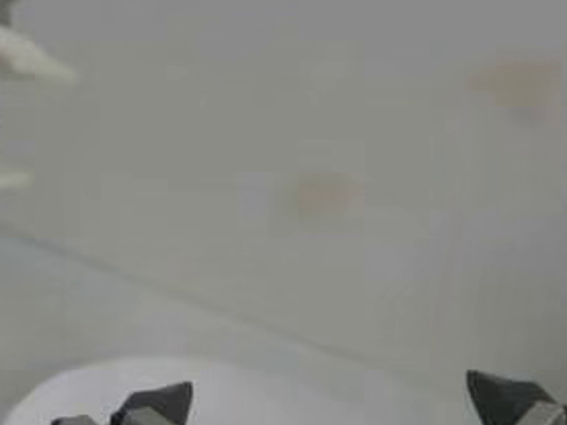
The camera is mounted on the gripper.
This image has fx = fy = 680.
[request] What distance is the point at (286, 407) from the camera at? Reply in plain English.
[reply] The camera is separated from the point at (286, 407) by 488 mm.
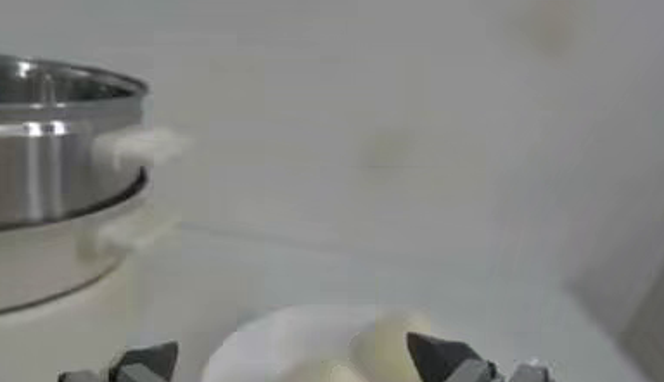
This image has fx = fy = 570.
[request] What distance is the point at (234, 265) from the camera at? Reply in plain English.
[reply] The camera is separated from the point at (234, 265) by 696 mm.
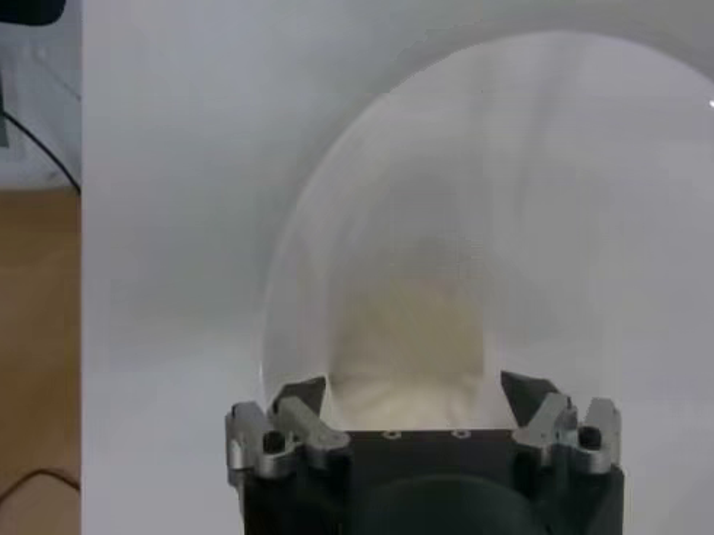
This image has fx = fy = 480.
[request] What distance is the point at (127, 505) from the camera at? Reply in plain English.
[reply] The camera is separated from the point at (127, 505) by 247 mm.
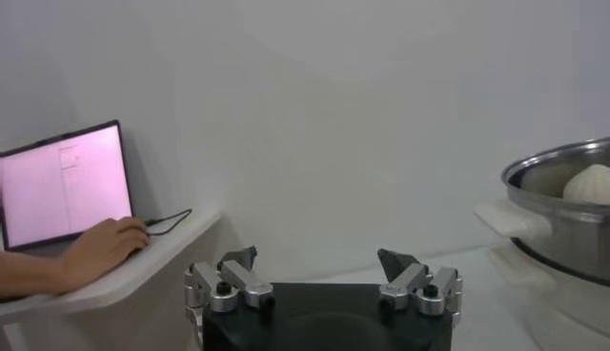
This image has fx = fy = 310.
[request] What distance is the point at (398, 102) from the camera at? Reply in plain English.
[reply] The camera is separated from the point at (398, 102) by 621 mm.
